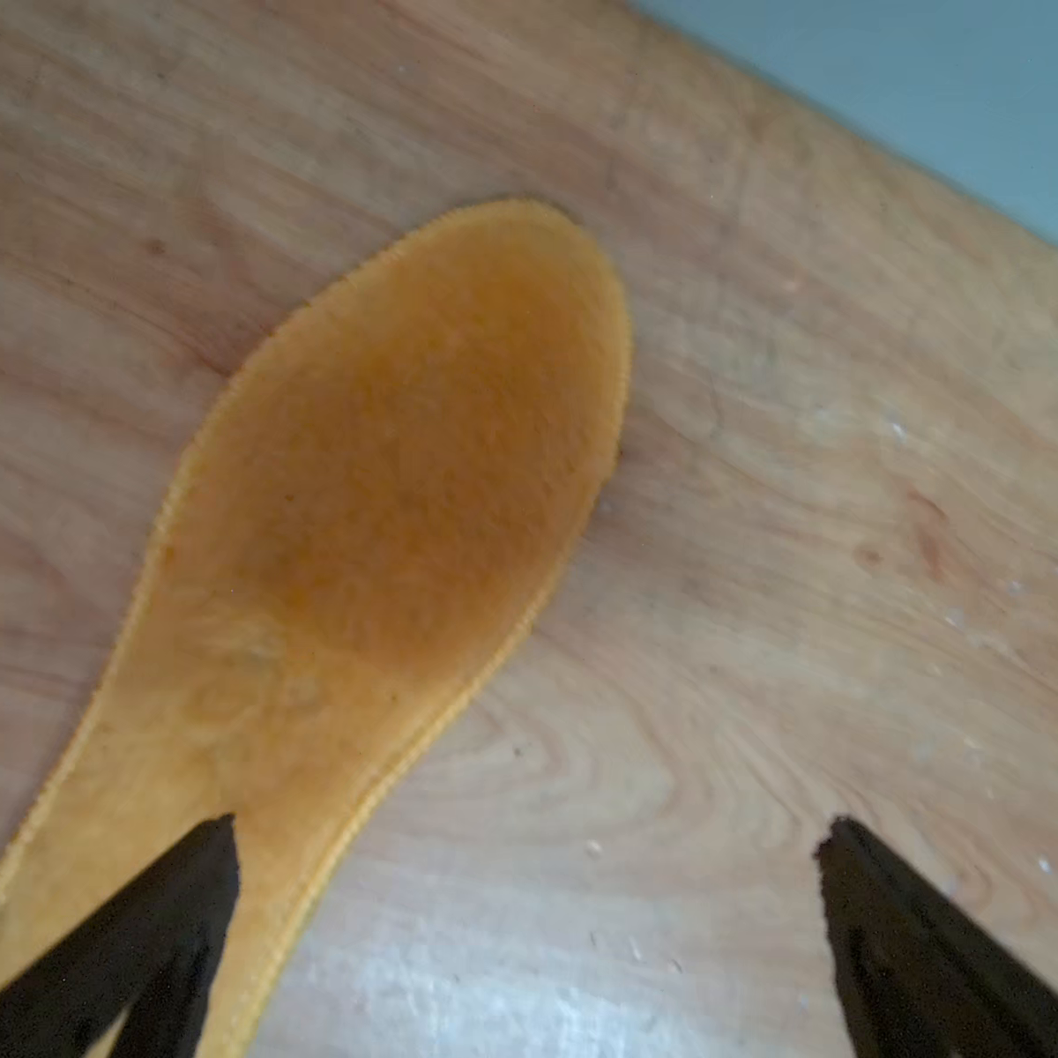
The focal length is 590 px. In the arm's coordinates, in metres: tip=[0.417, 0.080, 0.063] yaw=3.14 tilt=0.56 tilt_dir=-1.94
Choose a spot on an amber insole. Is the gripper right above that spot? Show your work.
Amber insole: pixel (398, 465)
Where the gripper would land: (479, 750)
Gap right in the picture: about -0.019 m
Gap up in the picture: about 0.063 m
Picture right, in the arm's axes = (cos(yaw), sin(yaw)) = (cos(3.14), sin(3.14)) = (-1.000, 0.002)
Picture up, in the arm's axes = (-sin(yaw), cos(yaw)) = (-0.002, -1.000)
Move = gap right * picture right + gap up * picture up = -0.019 * (-1.000, 0.002) + 0.063 * (-0.002, -1.000) = (0.019, -0.063) m
Target = tip + move = (0.417, 0.080) + (0.019, -0.063) = (0.436, 0.017) m
Distance to move = sqrt(0.019^2 + (-0.063)^2) = 0.066 m
Lined up (within 0.02 m)? 0.066 >= 0.02, so no
